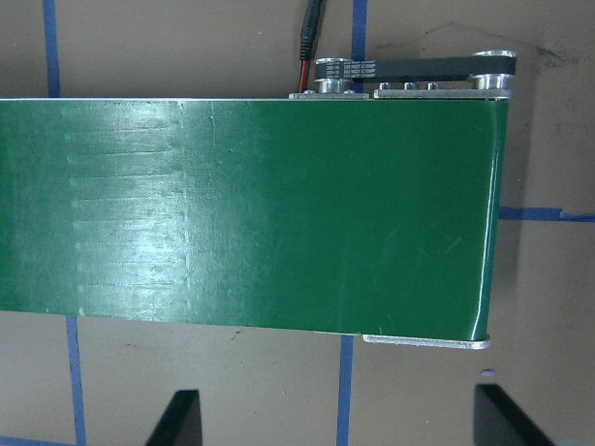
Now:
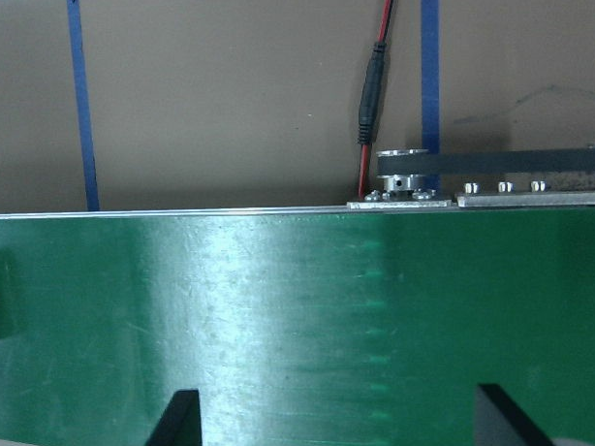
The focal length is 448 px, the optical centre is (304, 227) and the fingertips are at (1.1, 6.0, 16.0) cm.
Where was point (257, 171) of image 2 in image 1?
[211, 78]
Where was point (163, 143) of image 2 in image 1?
[126, 49]
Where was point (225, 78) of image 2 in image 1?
out of view
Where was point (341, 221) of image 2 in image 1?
[281, 107]
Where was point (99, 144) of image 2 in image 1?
[63, 49]
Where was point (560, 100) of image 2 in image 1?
[458, 34]
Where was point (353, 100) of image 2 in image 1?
[297, 22]
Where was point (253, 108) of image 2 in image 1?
[210, 23]
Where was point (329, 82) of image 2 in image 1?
[278, 6]
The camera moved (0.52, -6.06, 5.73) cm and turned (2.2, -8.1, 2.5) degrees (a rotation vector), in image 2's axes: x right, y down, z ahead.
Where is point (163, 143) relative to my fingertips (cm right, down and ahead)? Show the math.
In image 1: (126, 49)
Lens distortion: small
Without the rotation = (126, 49) rotated by (-2.2, 8.1, -2.5) degrees = (191, 82)
Parallax in y = 82 - 143 = -61 px
Pixels from centre = 82 - 227 = -145 px
Depth = (focal length · move down - pixels from centre · move ahead) / parallax = (448 · (-6.06) - (-145) · 5.73) / (-61) = (-2714.88 - (-830.85)) / (-61) = -1884.03 / (-61) = 30.9 cm
Right of the camera = (x - centre x) · depth / focal length = (163 - 304) · 30.9 / 448 = -9.7 cm
Down from the camera = (y - centre y) · depth / focal length = (143 - 227) · 30.9 / 448 = -5.8 cm
From the fingertips = (right, down, depth) - fingertips = (-9.7, -5.8, 30.9) - (1.1, 6.0, 16.0) = (-10.8, -11.8, 14.9) cm
Between the fingers? no
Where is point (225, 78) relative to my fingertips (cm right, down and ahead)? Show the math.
In image 1: out of view, so can't triangulate
Estimated depth ≈ 29.5 cm
Right of the camera = (x - centre x) · depth / focal length = (225 - 304) · 29.5 / 448 = -5.2 cm
Down from the camera = (y - centre y) · depth / focal length = (78 - 227) · 29.5 / 448 = -9.8 cm
From the fingertips = (right, down, depth) - fingertips = (-5.2, -9.8, 29.5) - (1.1, 6.0, 16.0) = (-6.3, -15.8, 13.5) cm
Between the fingers? no
